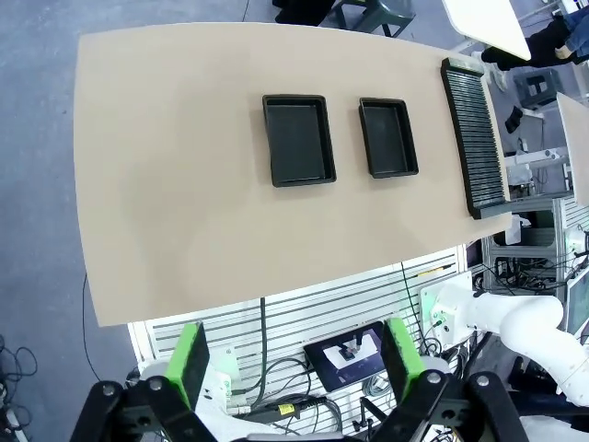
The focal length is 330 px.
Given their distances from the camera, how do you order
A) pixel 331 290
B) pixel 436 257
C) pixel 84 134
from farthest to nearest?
pixel 436 257
pixel 331 290
pixel 84 134

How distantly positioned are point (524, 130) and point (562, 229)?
1.48 m

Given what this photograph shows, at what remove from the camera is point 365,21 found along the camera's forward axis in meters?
1.47

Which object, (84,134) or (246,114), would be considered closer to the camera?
(84,134)

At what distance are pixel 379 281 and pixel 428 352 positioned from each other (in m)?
0.32

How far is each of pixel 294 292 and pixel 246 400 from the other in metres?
0.30

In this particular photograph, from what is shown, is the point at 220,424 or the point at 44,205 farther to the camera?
the point at 44,205

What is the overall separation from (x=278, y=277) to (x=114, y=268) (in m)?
0.32

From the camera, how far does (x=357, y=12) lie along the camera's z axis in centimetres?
172.9

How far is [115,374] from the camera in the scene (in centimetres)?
127.2

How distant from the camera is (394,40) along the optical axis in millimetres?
790

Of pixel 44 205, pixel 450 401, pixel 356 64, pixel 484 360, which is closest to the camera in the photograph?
pixel 450 401

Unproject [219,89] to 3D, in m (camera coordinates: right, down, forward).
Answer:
(-0.153, -0.274, 0.623)

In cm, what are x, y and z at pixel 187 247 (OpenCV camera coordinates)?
(-20.2, 4.1, 59.9)

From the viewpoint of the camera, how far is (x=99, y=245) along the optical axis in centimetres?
53.9

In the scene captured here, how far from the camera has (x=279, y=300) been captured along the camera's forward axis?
80.3 cm

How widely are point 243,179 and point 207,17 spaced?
132.0cm

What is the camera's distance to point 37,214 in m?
1.15

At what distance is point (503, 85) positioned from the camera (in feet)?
7.52

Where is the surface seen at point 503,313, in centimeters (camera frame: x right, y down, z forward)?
(55.9, 23.6, 74.3)

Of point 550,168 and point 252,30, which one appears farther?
point 550,168

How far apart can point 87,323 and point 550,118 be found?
4127mm

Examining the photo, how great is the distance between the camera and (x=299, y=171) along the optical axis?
0.68 meters
